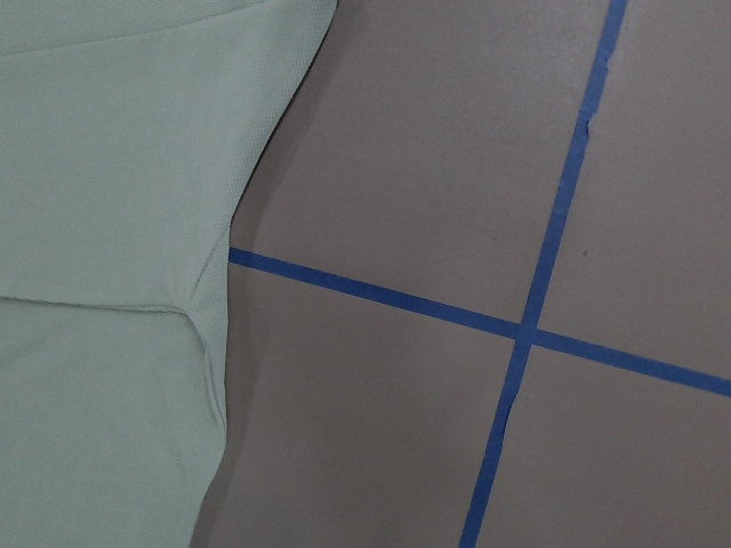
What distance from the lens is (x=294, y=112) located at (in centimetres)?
34.3

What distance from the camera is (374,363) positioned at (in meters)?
0.335

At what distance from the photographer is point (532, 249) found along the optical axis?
32.6 cm

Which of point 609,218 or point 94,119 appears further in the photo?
point 94,119

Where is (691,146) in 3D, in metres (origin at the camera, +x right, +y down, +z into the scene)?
(0.196, -0.076, 0.318)

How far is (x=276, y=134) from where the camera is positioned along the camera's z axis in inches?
13.53

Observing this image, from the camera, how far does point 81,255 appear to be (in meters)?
0.348

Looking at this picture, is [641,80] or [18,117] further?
[18,117]

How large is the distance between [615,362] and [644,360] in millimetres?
17

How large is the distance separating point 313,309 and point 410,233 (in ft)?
0.259

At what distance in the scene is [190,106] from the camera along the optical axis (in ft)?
1.125

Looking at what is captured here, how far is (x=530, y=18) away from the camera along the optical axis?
32.8 cm

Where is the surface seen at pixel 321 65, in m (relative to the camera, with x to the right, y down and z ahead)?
(-0.029, -0.134, 0.341)

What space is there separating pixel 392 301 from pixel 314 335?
5.4 cm

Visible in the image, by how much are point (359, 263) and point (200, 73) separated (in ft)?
0.530

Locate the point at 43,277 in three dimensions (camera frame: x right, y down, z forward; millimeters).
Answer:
(-215, 4, 351)

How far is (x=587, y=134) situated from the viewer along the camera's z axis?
32.4 cm

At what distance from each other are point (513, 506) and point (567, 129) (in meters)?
0.235

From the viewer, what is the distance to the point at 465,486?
12.94 inches

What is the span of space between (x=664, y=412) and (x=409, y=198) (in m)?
0.202
